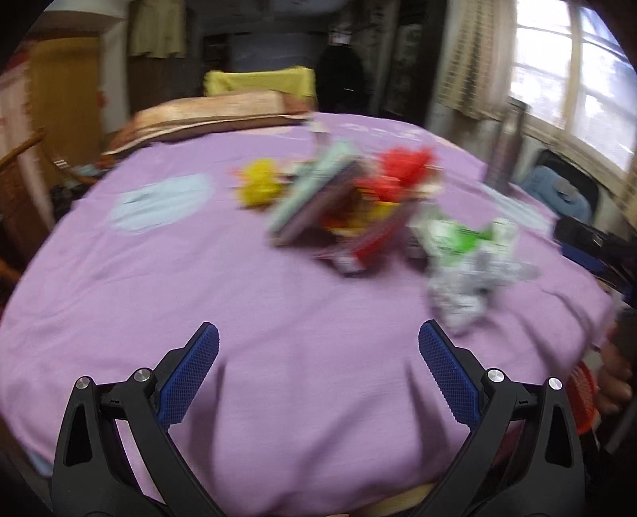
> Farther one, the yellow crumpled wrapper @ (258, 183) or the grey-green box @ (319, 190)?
The farther one is the yellow crumpled wrapper.
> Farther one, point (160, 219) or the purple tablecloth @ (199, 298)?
The farther one is point (160, 219).
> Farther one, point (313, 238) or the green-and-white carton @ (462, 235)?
The farther one is point (313, 238).
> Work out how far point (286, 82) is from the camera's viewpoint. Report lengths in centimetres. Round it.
That's 111 cm.
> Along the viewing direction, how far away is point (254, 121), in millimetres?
The camera is 589 mm from point (254, 121).
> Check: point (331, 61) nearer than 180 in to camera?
Yep
